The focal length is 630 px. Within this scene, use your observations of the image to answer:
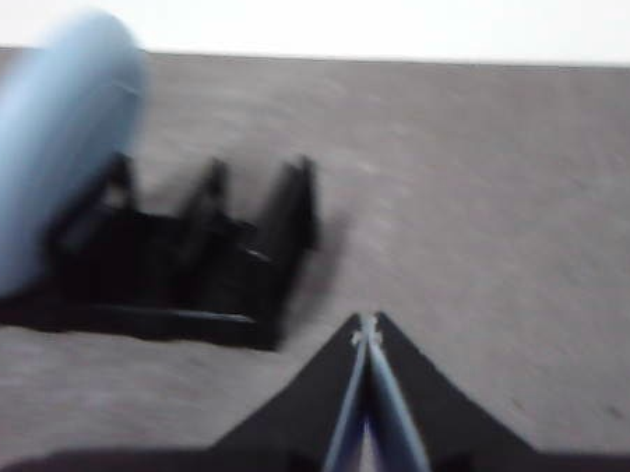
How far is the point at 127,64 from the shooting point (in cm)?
40.2

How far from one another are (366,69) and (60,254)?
0.466m

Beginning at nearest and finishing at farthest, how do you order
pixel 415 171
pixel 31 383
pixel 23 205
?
1. pixel 23 205
2. pixel 31 383
3. pixel 415 171

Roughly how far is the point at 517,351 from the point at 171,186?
13.23 inches

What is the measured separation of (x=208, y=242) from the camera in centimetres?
47.6

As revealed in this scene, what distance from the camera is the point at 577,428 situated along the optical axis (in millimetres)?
335

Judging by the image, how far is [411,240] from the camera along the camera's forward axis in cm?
48.0

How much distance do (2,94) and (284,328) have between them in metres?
0.210

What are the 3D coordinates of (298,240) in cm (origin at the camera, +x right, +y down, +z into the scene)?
(-1.2, 0.3, 45.0)

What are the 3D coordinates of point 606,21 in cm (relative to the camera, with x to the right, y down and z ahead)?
(33.9, -25.0, 70.0)

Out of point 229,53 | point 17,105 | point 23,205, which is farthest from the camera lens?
point 229,53

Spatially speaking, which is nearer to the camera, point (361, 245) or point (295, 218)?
point (295, 218)

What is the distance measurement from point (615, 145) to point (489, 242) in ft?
0.644

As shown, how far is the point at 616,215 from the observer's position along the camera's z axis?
48.0cm

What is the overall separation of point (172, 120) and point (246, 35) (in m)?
0.207

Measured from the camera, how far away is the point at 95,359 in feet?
1.346

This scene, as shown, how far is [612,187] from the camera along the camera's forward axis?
20.16 inches

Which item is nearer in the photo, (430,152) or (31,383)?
(31,383)

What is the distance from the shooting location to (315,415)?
0.089 metres

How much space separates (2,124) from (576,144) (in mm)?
471

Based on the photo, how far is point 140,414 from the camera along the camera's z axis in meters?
0.373

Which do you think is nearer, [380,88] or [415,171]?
[415,171]

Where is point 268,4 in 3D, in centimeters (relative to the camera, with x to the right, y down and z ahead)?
(-5.8, -29.1, 78.8)
